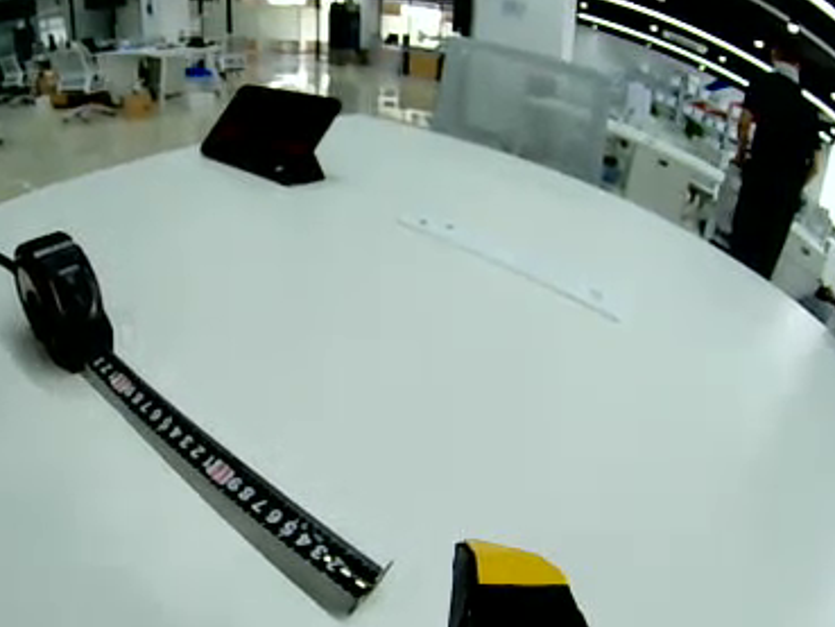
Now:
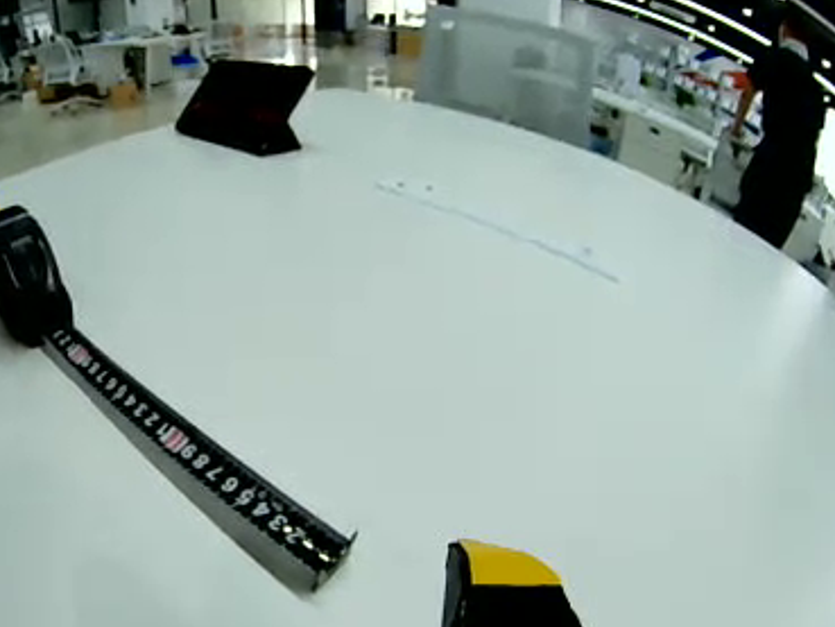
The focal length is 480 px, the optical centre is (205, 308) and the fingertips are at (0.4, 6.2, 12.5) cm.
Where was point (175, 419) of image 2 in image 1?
[220, 453]
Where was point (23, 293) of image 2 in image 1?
[67, 319]
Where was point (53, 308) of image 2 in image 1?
[94, 335]
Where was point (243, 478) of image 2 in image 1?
[286, 511]
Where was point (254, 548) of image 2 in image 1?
[297, 576]
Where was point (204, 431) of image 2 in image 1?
[249, 465]
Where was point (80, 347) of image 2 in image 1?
[122, 376]
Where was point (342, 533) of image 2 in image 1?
[377, 562]
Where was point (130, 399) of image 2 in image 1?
[175, 431]
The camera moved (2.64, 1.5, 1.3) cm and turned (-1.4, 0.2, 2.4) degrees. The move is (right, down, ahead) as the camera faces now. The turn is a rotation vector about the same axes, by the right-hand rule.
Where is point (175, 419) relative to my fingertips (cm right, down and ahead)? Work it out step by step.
Same point in image 1: (220, 453)
Lens distortion: small
Corrected for the turn = (220, 453) rotated by (1.4, -0.2, -2.4) degrees = (224, 440)
Disparity in x = 224 − 175 = 49 px
Pixels from centre = 224 − 205 = 19 px
Depth = (focal length × move right − pixels from centre × move ahead) / disparity = (480 × 2.64 − 19 × 1.3) / 49 = (1267.2 − 24.7) / 49 = 1242.5 / 49 = 25.4 cm
Right of the camera ≈ -1.6 cm
Down from the camera ≈ 6.1 cm
Offset = (right, down, depth) − fingertips = (-1.6, 6.1, 25.4) − (0.4, 6.2, 12.5) = (-2.0, -0.1, 12.9) cm
Between the fingers? no
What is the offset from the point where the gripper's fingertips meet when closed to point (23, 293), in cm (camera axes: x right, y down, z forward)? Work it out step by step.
Same point in image 1: (67, 319)
Lens distortion: too large to triangulate
Depth by eye ≈ 30.1 cm
Right of the camera ≈ -12.0 cm
Down from the camera ≈ -1.0 cm
Offset = (right, down, depth) − fingertips = (-12.0, -1.0, 30.1) − (0.4, 6.2, 12.5) = (-12.4, -7.2, 17.6) cm
Between the fingers? no
